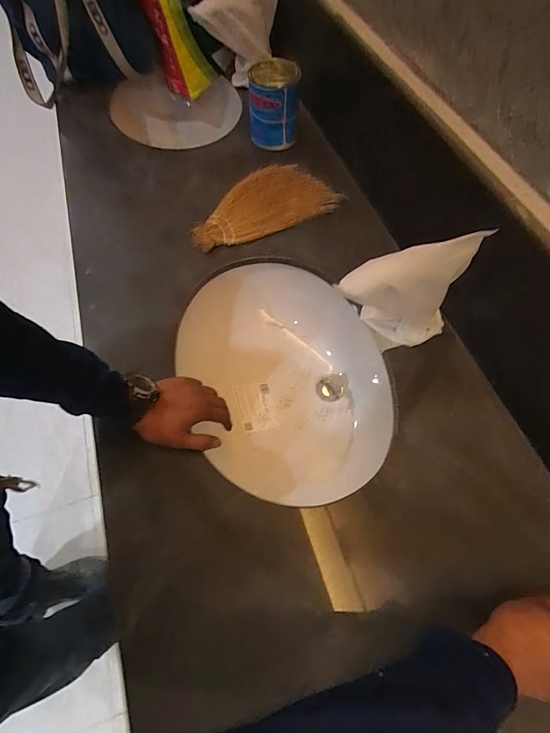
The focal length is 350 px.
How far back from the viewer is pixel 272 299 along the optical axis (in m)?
0.71

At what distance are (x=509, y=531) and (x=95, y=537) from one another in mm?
1192

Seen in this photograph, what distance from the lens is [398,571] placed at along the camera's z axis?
423 mm

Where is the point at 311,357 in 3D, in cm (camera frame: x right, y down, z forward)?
(7.9, -2.0, 75.0)

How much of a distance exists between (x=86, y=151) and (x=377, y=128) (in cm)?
88.9

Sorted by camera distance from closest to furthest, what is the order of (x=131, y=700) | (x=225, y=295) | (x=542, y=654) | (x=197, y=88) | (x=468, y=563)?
(x=542, y=654)
(x=131, y=700)
(x=468, y=563)
(x=225, y=295)
(x=197, y=88)

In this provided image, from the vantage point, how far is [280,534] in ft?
1.47

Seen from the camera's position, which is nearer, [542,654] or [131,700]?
[542,654]

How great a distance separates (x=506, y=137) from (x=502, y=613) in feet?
1.76

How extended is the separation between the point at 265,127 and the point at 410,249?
1.832 ft

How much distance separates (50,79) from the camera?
852 mm

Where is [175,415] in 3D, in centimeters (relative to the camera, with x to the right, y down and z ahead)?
(-13.7, 6.7, 47.6)

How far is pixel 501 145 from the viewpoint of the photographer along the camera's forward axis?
1.425 ft

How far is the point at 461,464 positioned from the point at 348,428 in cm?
23.5

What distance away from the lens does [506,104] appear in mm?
420

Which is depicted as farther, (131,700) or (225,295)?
(225,295)

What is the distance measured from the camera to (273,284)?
694 mm

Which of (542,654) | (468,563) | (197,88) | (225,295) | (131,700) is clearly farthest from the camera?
(197,88)

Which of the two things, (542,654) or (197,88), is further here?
(197,88)

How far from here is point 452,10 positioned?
0.46 m

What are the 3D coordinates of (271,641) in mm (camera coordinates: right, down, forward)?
(-4, 313, 396)

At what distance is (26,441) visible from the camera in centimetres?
122.4

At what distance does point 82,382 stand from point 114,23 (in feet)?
3.24
